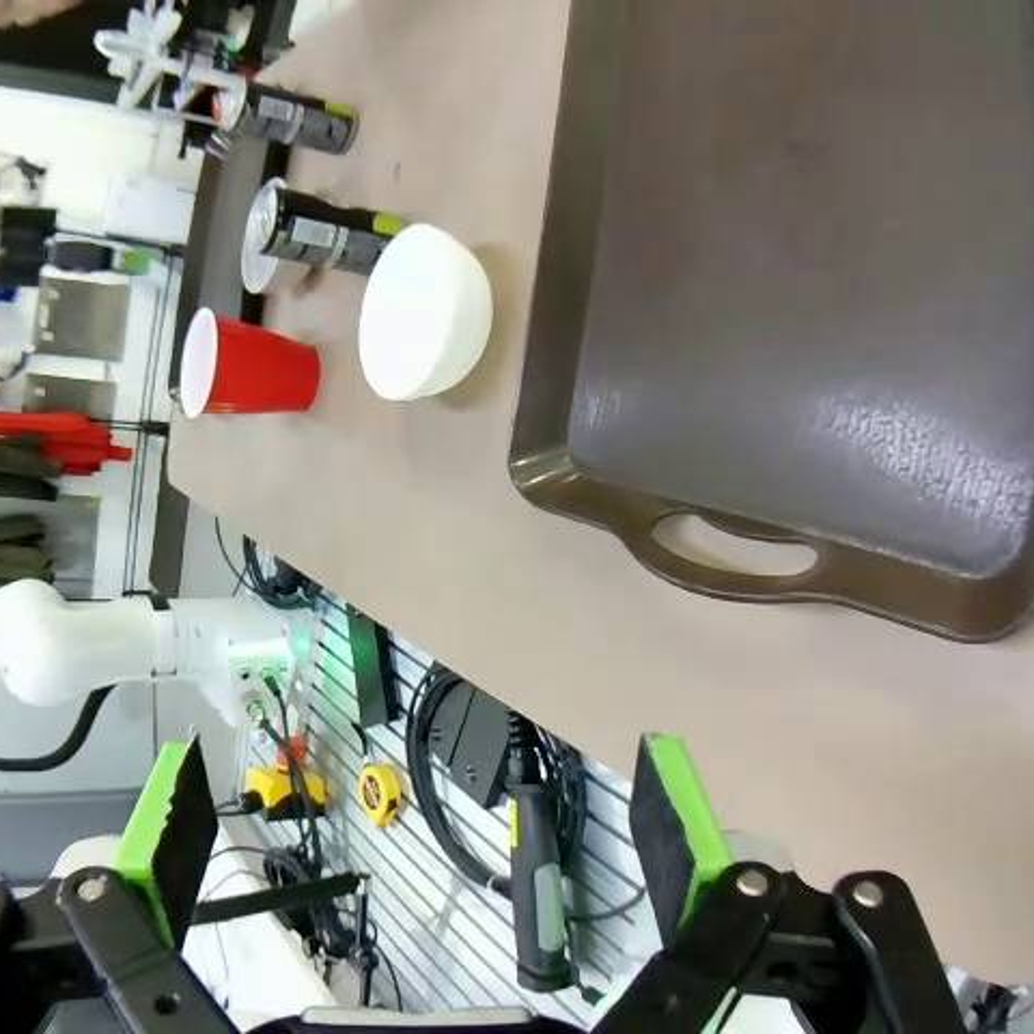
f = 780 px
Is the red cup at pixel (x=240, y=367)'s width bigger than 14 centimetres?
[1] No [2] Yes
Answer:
1
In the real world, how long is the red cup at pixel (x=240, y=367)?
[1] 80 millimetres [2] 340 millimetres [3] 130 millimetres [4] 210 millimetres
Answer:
3
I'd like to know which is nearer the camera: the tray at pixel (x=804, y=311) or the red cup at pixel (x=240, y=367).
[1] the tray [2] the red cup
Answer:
1
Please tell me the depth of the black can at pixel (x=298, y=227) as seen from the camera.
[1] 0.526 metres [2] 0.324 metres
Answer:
1
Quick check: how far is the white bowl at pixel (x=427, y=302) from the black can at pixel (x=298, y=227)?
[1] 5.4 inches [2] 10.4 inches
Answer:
1
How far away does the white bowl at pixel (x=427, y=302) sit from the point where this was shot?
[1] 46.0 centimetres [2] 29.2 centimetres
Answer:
1
